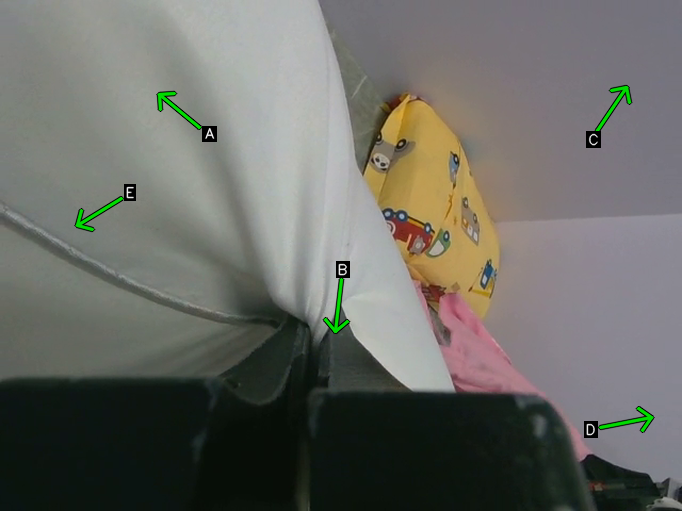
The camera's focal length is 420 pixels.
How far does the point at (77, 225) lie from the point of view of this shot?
4.9 in.

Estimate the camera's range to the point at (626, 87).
22.5 in.

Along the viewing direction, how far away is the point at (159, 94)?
4.8 in.

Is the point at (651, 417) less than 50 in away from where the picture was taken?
Yes.

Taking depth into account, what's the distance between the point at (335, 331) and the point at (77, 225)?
3.3 in.

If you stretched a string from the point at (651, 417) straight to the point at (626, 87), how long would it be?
22.3 in.

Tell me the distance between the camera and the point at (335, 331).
4.3 in.

